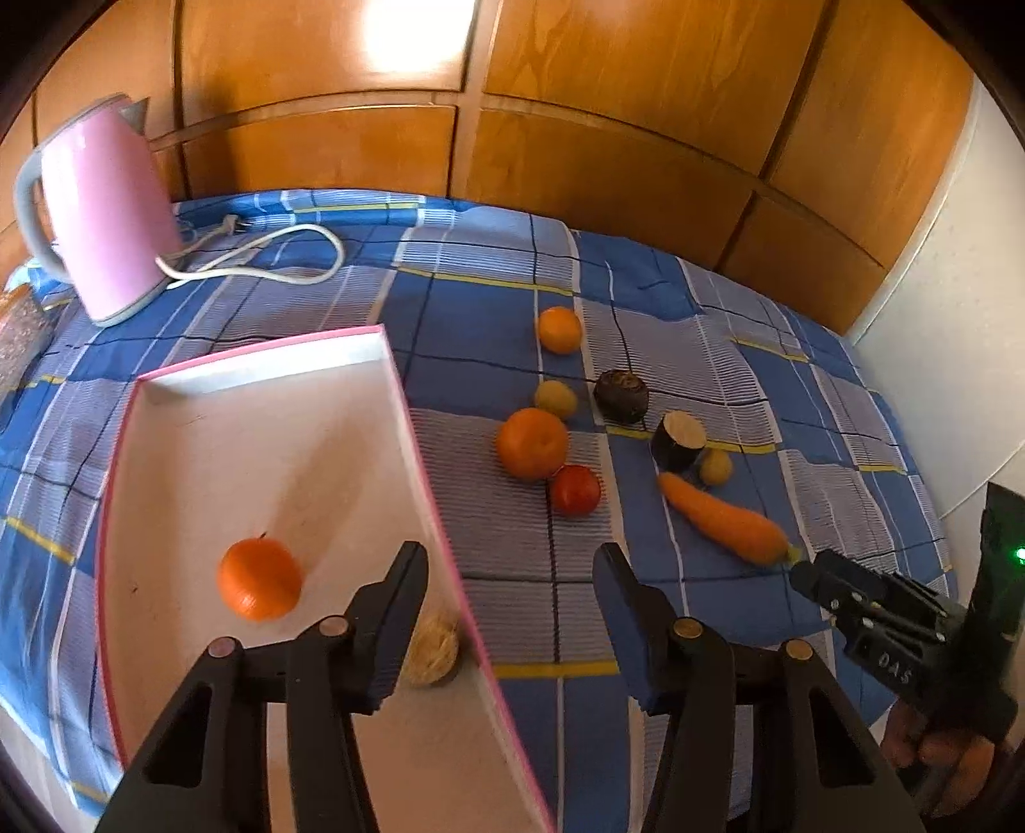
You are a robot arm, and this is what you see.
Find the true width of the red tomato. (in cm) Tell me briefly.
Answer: It measures about 2.9 cm.
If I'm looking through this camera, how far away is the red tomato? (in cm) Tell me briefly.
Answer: It's about 21.3 cm away.
